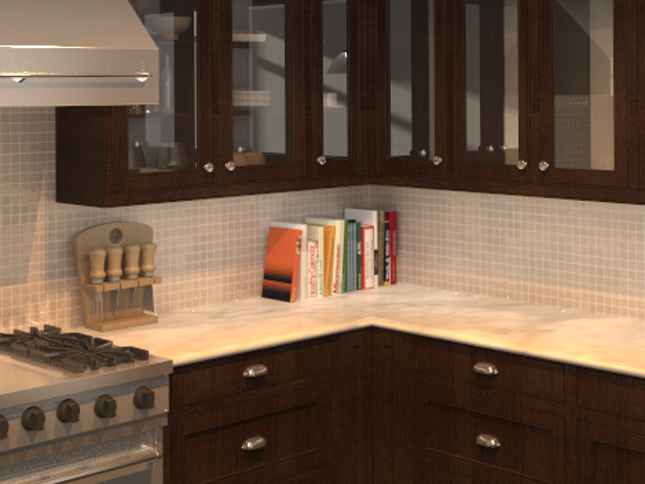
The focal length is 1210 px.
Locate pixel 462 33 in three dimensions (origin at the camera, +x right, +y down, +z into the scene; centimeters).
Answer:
(51, -75, 431)

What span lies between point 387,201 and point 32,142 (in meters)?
1.62

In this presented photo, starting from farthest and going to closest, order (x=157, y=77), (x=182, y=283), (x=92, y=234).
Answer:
(x=182, y=283) → (x=92, y=234) → (x=157, y=77)

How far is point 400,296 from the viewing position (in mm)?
4752

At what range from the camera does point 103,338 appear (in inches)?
159

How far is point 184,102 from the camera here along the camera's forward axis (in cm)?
409

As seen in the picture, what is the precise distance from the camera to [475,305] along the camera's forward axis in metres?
4.53

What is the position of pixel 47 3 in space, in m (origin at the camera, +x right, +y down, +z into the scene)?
(-0.80, -0.69, 3.51)

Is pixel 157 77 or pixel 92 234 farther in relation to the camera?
pixel 92 234

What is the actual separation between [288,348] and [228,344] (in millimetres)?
250

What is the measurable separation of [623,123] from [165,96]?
4.94ft

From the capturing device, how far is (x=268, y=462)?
4.09 metres

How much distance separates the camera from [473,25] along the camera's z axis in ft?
14.0

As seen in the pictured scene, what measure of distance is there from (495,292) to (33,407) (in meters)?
1.97

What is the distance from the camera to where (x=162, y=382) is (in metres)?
3.69

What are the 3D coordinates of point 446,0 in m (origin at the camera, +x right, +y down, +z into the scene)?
(0.45, -0.88, 4.35)

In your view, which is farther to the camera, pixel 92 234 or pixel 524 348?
pixel 92 234

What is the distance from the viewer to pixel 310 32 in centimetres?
444

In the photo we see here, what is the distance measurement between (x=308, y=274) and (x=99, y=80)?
1460 mm

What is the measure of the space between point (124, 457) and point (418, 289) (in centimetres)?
162

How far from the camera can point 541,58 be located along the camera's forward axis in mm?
4074

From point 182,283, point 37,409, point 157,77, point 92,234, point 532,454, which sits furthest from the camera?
point 182,283

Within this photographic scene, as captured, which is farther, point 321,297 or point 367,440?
point 321,297
